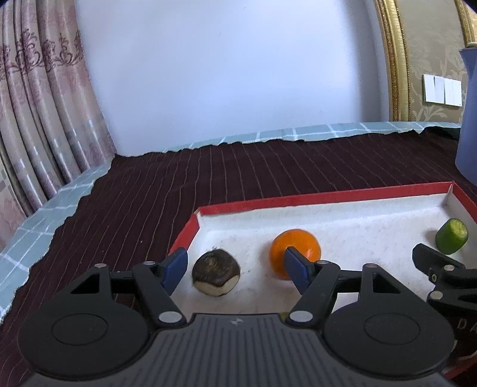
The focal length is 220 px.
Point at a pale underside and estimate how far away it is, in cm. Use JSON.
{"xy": [218, 289], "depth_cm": 17.1}
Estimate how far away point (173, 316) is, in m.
0.061
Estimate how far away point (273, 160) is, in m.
0.384
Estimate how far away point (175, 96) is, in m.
0.804
